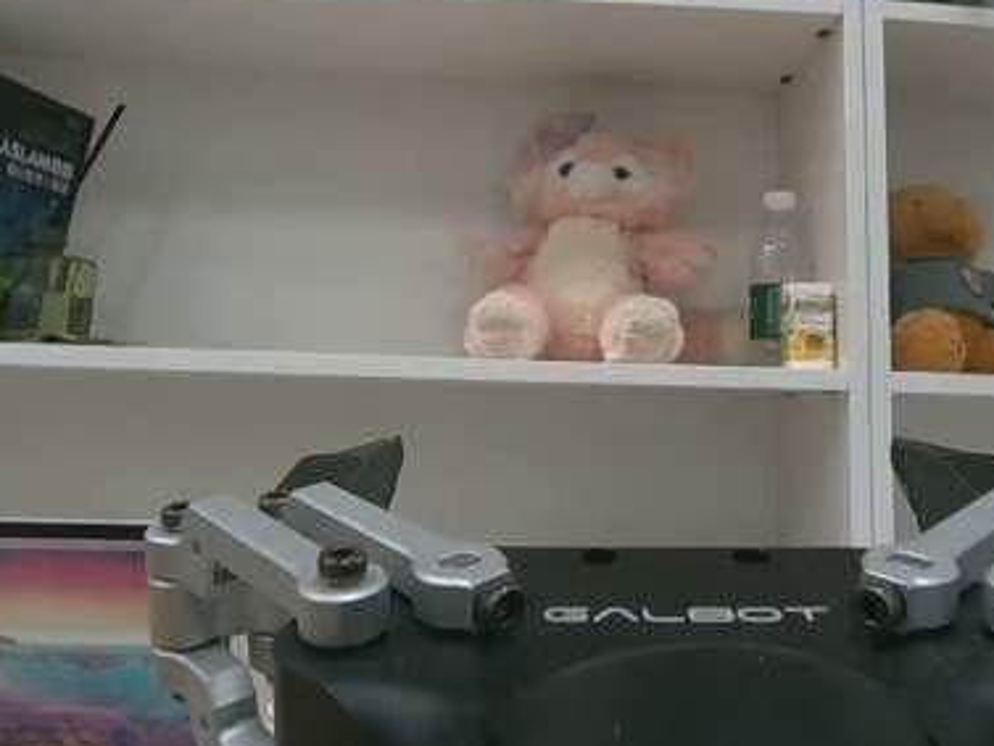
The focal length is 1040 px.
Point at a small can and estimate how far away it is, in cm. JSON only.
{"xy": [808, 304], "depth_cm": 93.8}
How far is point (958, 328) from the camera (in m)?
1.021
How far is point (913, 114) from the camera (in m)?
1.198
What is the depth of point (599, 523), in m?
1.087
